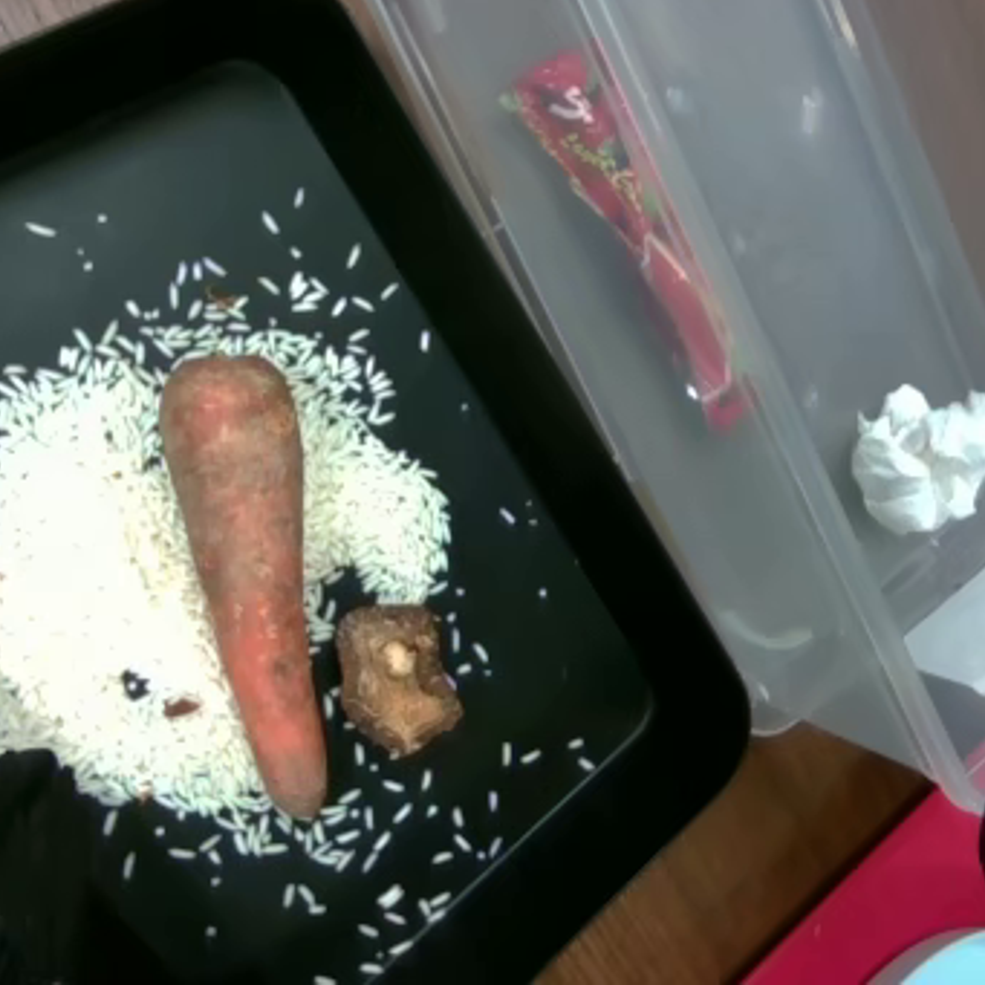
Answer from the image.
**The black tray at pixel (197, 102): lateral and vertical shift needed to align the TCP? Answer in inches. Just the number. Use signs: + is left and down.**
3.8, -1.9

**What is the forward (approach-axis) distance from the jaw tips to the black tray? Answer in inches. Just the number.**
8.4

